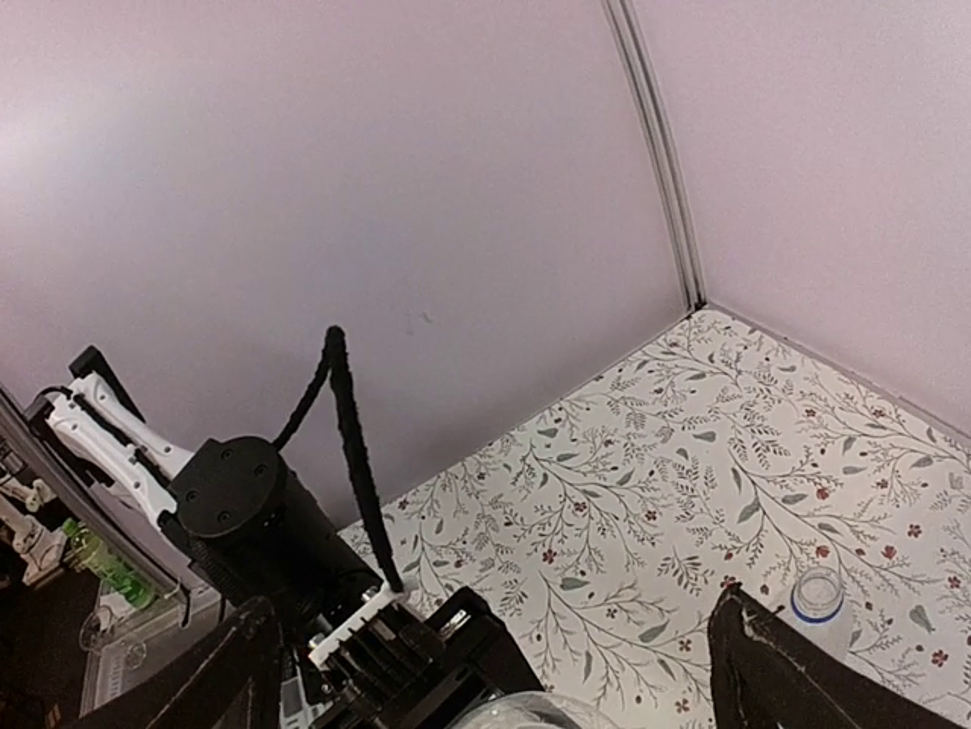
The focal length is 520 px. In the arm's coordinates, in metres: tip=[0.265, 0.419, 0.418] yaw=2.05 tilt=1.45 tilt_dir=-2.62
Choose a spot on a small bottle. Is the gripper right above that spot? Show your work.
Small bottle: at (817, 611)
Spot straight below the gripper: below the picture
Offset right in the picture ~ 0.111 m
Offset up in the picture ~ 0.055 m
Picture right, in the arm's axes = (cos(yaw), sin(yaw)) = (cos(2.05), sin(2.05)) = (-0.461, 0.887)
Picture up, in the arm's axes = (-sin(yaw), cos(yaw)) = (-0.887, -0.461)
Move = offset right * picture right + offset up * picture up = 0.111 * (-0.461, 0.887) + 0.055 * (-0.887, -0.461) = (-0.100, 0.073) m
Goal = tip + move = (0.265, 0.419) + (-0.100, 0.073) = (0.165, 0.492) m
Distance to move = sqrt((-0.100)**2 + 0.073**2) = 0.124 m
Lined up (within 0.02 m)? 0.124 >= 0.02, so no
